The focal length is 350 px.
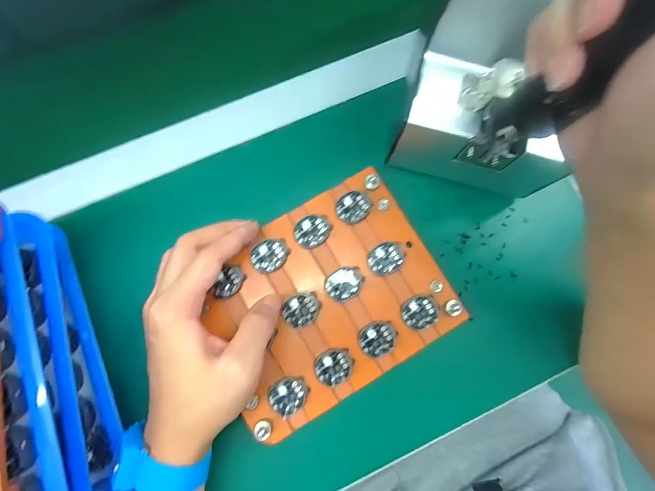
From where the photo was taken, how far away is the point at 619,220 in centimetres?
18.1

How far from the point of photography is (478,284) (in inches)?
11.78

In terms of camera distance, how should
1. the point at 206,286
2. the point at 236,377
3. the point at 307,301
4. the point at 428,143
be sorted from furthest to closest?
the point at 428,143
the point at 307,301
the point at 206,286
the point at 236,377

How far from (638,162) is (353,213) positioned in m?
0.178

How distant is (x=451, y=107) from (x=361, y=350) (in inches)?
7.37

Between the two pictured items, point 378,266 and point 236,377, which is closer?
point 236,377

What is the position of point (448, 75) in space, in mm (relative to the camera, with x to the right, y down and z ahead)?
(84, -117, 243)

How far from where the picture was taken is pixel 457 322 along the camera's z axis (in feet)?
0.914

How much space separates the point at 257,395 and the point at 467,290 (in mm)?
188

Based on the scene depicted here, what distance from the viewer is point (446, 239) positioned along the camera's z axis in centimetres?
30.7

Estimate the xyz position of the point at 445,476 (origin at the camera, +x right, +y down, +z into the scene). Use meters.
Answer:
(0.124, 0.243, 0.370)

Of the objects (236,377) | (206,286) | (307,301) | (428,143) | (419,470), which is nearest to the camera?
(236,377)

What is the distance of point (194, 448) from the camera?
0.209 m

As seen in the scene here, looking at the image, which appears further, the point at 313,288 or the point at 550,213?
the point at 550,213

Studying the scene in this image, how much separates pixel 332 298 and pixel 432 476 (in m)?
0.246

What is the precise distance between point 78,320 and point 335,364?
19.1 centimetres

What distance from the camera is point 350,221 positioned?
11.35 inches

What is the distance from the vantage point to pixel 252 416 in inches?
10.18

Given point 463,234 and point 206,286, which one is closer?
point 206,286

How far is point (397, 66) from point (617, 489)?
1.614ft

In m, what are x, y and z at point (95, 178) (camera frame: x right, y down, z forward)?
(-0.198, -0.057, 0.300)

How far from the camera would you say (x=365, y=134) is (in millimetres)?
325

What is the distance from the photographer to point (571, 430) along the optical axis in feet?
1.283
